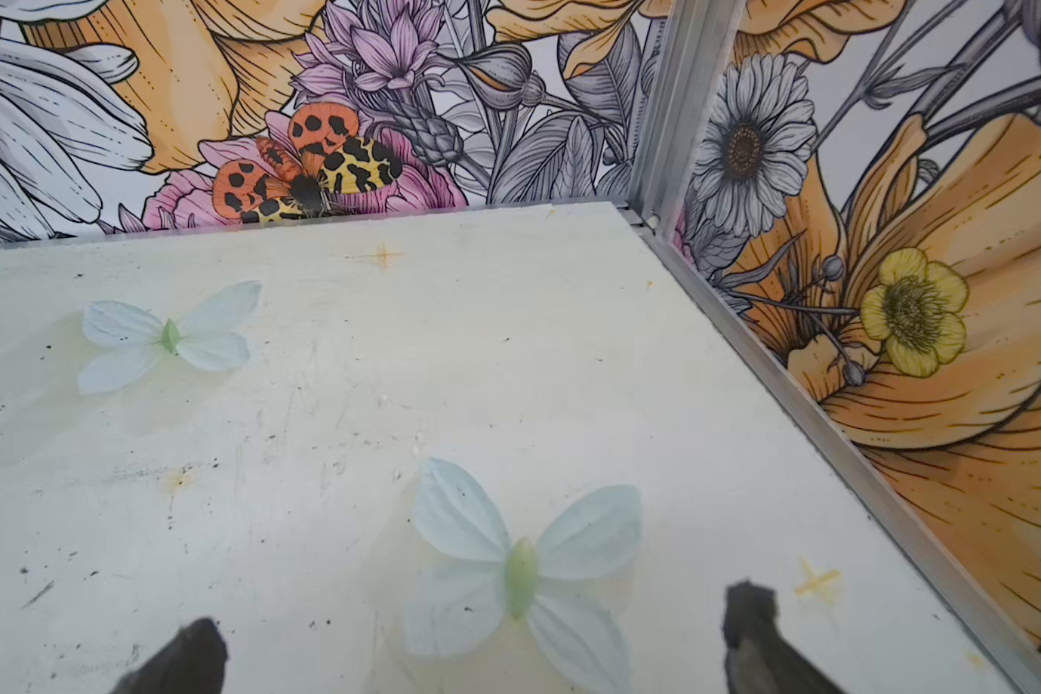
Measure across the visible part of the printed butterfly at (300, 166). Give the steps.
True size ~ 13.5 cm
Edge pixels: (214, 208), (363, 137)
Apparent size = sqrt((363 - 214)**2 + (208 - 137)**2) = 165 px
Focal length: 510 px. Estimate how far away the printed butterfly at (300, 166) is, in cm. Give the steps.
Distance = focal length * true size / apparent size = 510 * 13.5 / 165 = 41.7 cm
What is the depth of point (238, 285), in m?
0.338
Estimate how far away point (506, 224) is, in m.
0.407
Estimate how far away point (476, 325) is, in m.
0.319
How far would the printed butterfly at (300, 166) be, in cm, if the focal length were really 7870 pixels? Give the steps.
Distance = focal length * true size / apparent size = 7870 * 13.5 / 165 = 643.9 cm
